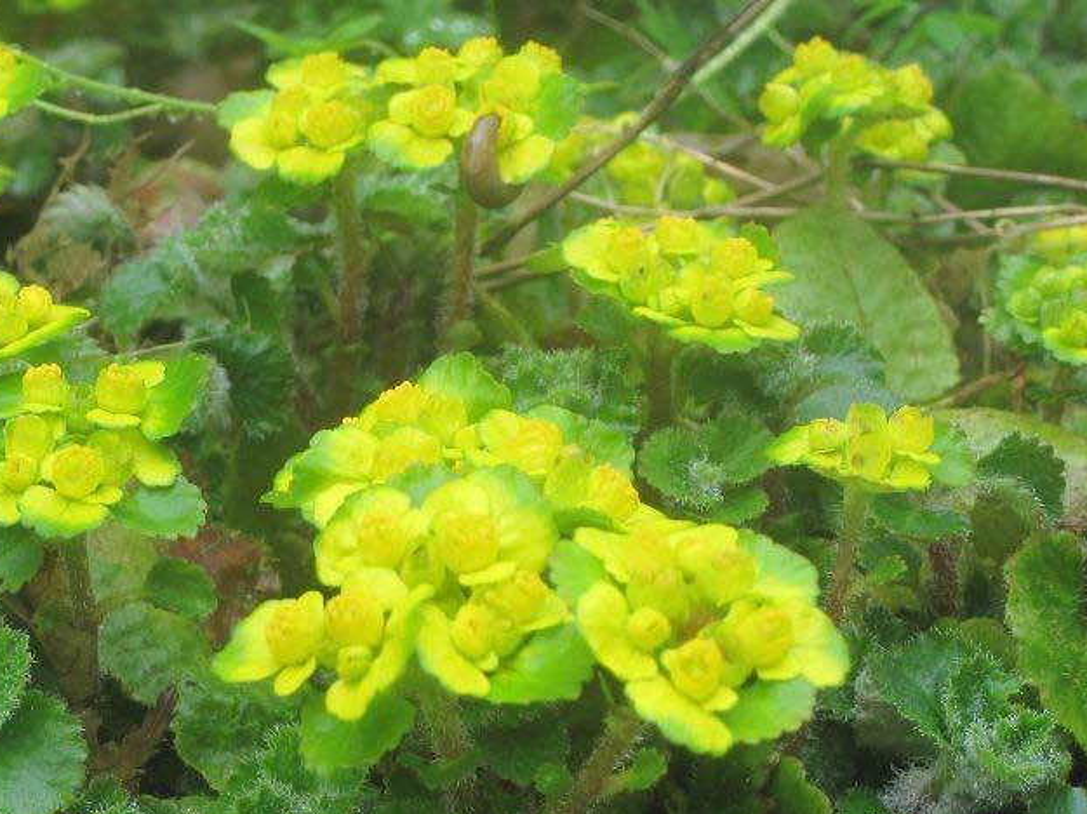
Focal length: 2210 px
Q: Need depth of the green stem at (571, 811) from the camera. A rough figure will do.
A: ~23 centimetres
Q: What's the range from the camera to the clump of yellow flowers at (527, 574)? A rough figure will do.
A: ~21 centimetres
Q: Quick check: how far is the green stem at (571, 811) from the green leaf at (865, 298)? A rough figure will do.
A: ~12 centimetres
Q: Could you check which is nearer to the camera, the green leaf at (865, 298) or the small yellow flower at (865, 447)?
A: The small yellow flower
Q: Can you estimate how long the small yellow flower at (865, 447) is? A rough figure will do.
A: ~2 centimetres
